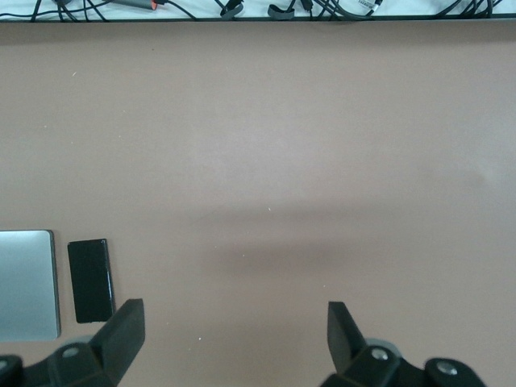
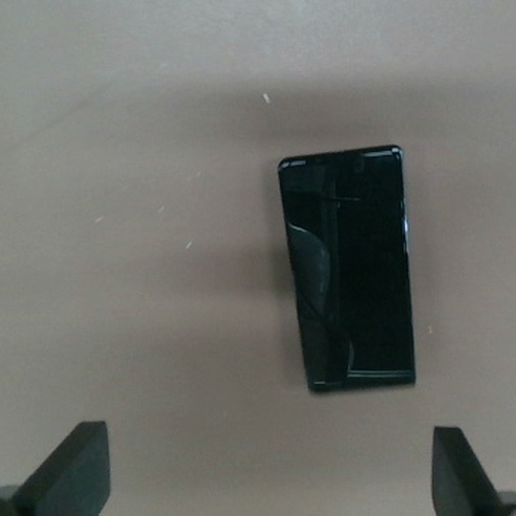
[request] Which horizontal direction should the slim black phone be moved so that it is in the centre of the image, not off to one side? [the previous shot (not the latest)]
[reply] right
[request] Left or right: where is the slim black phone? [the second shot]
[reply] right
